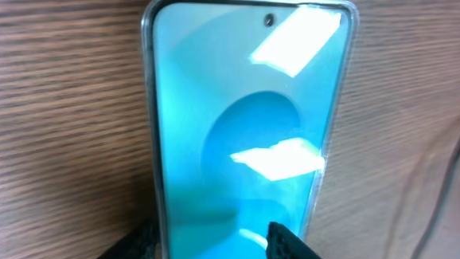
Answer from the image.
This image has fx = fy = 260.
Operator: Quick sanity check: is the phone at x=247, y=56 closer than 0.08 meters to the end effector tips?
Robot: yes
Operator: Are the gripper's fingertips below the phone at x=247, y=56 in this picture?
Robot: yes
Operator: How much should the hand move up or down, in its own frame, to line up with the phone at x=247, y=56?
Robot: up: 0.062 meters
